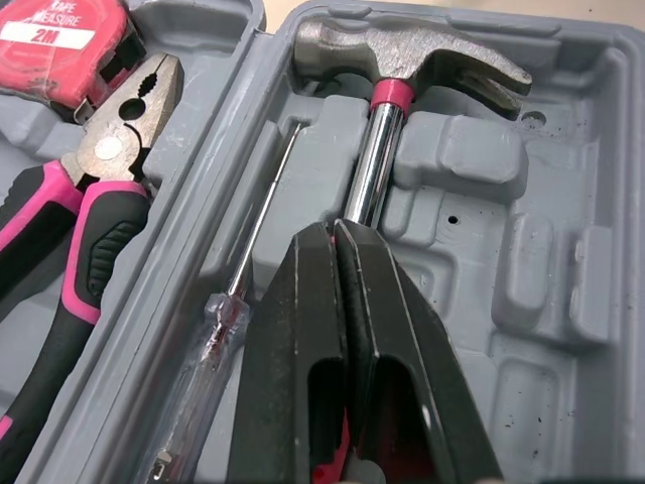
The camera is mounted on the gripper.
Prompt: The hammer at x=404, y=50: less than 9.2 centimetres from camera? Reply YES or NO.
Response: NO

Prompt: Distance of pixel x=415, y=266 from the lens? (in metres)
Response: 0.113 metres

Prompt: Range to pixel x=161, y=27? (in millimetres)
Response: 160 millimetres

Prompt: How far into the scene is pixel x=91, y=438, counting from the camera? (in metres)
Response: 0.086 metres

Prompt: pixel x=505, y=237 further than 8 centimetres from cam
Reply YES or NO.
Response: YES

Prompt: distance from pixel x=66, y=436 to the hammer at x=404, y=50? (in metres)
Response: 0.136 metres

